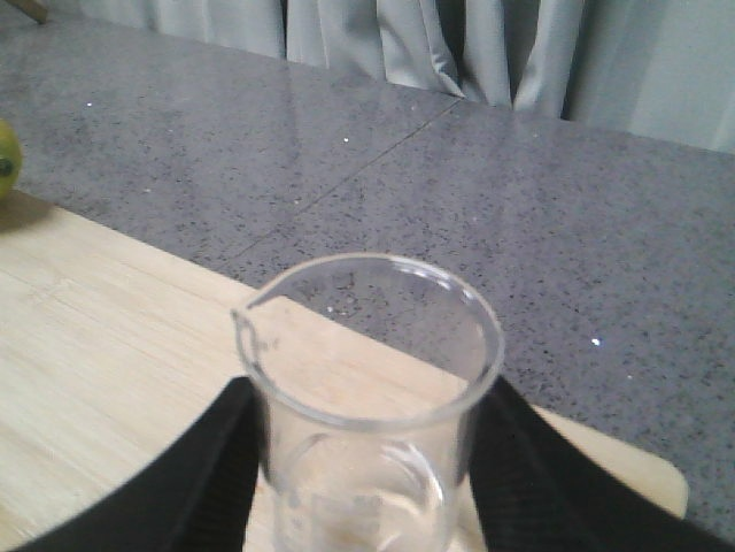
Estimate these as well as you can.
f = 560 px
Point [311, 513] appears at a camera distance of 12.4 centimeters.
The depth of point [548, 213] is 33.4 centimeters.
Between point [571, 43] and point [48, 473], the nearer to the camera turns out to be point [48, 473].
